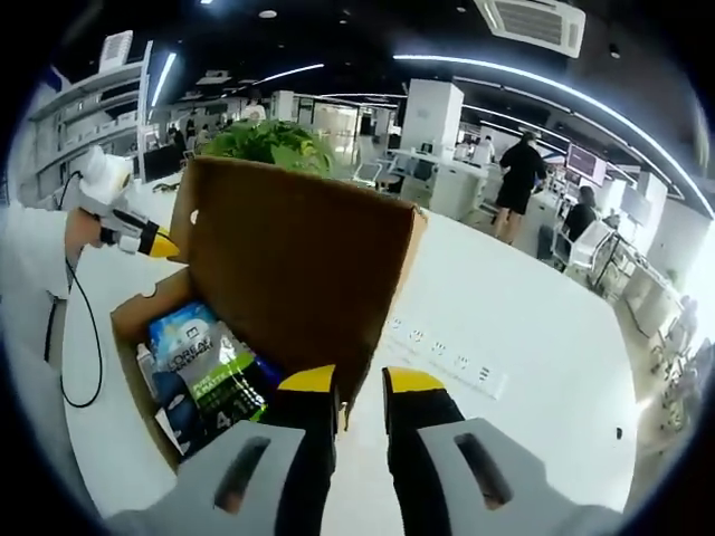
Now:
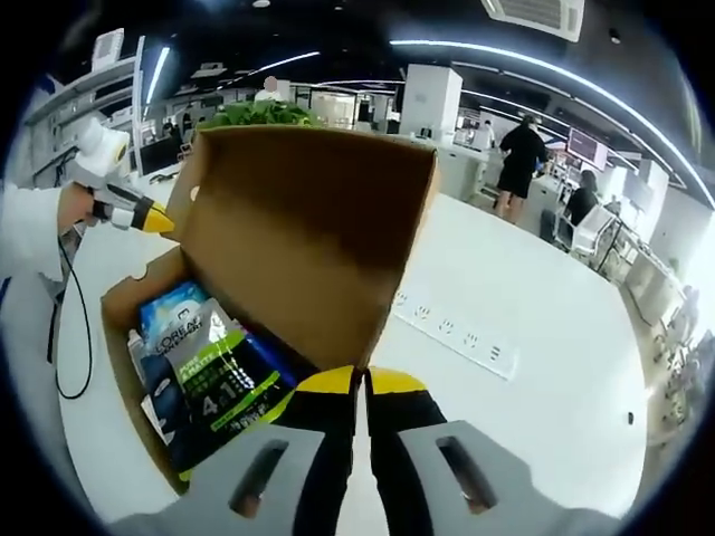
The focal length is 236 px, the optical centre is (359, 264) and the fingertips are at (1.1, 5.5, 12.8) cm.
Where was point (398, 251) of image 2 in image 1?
[383, 293]
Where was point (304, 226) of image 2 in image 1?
[301, 260]
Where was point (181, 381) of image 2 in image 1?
[195, 397]
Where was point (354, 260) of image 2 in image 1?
[347, 296]
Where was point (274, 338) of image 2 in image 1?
[278, 359]
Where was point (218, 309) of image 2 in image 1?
[227, 332]
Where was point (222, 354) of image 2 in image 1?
[233, 374]
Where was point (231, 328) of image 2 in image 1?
[240, 350]
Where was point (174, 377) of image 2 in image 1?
[188, 394]
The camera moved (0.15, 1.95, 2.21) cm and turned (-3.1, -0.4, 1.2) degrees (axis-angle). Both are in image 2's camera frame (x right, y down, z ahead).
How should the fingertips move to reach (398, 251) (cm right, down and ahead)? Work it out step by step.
Match in image 1: (383, 293)
Lens distortion: small
With the camera's turn undone = (383, 293) rotated by (3.1, 0.4, -1.2) degrees = (385, 280)
Parallax in y = 280 - 251 = 29 px
Pixels from centre = 280 - 264 = 16 px
Depth = (focal length · move down - pixels from centre · move ahead) / parallax = (236 · 1.95 - 16 · 2.21) / 29 = (460.2 - 35.36) / 29 = 424.84 / 29 = 14.6 cm
Right of the camera = (x - centre x) · depth / focal length = (398 - 359) · 14.6 / 236 = 2.4 cm
Down from the camera = (y - centre y) · depth / focal length = (251 - 264) · 14.6 / 236 = -0.8 cm
Offset = (right, down, depth) - fingertips = (2.4, -0.8, 14.6) - (1.1, 5.5, 12.8) = (1.3, -6.3, 1.8) cm
If I closed now, would that point be between the fingertips? no
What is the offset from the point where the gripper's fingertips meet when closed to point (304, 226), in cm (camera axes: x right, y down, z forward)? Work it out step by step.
Match in image 1: (301, 260)
Lens distortion: too large to triangulate
Estimated depth ≈ 17.3 cm
Right of the camera = (x - centre x) · depth / focal length = (304 - 359) · 17.3 / 236 = -4.0 cm
Down from the camera = (y - centre y) · depth / focal length = (226 - 264) · 17.3 / 236 = -2.8 cm
Offset = (right, down, depth) - fingertips = (-4.0, -2.8, 17.3) - (1.1, 5.5, 12.8) = (-5.1, -8.3, 4.5) cm
If I closed now, would that point be between the fingertips? no
